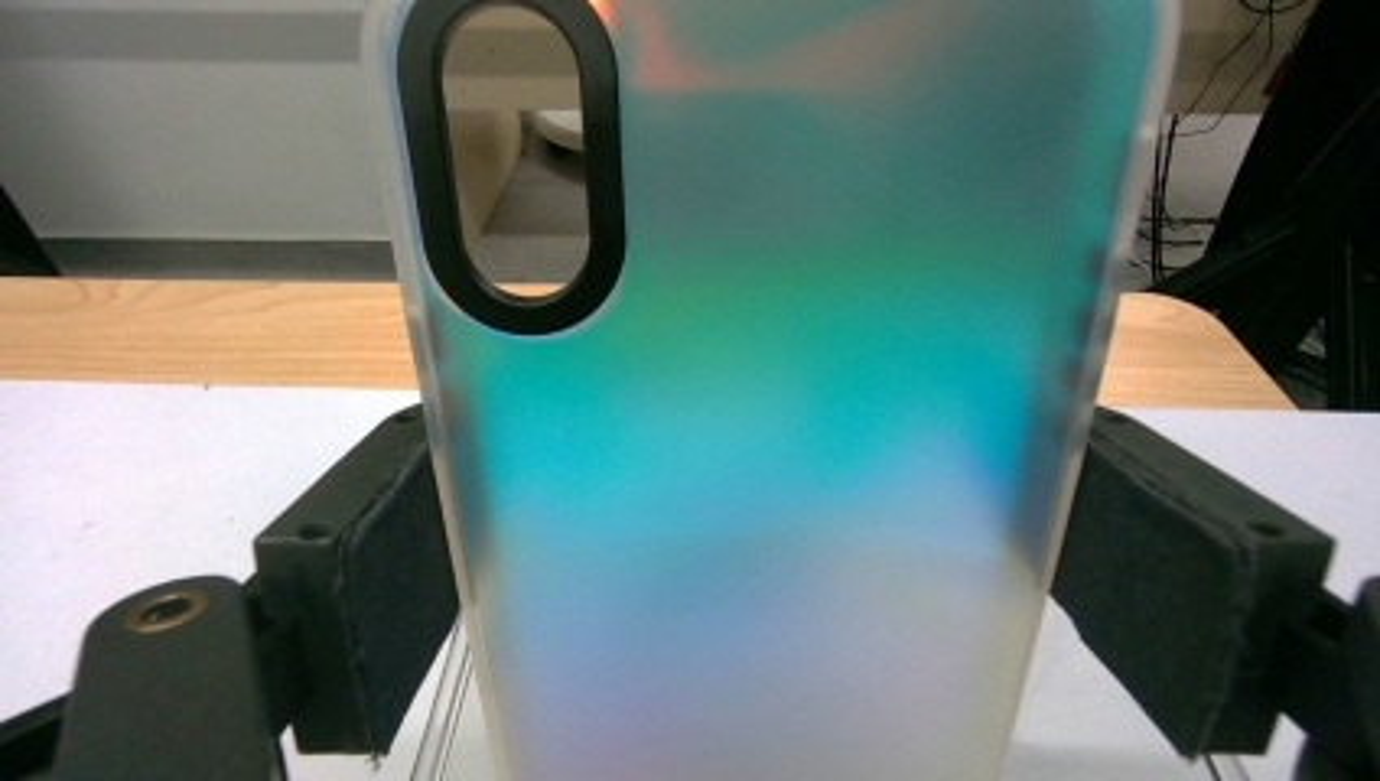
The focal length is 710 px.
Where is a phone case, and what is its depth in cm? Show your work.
Position in the image: (766, 405)
Edge pixels: (421, 390), (1095, 390)
Apparent size = 1095 − 421 = 674 px
Physical size ≈ 6.7 cm
Distance = focal length × physical size ÷ apparent size = 710 × 6.7 ÷ 674 = 7.1 cm
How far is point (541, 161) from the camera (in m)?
1.86
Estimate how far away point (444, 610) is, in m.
0.08
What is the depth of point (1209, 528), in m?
0.07
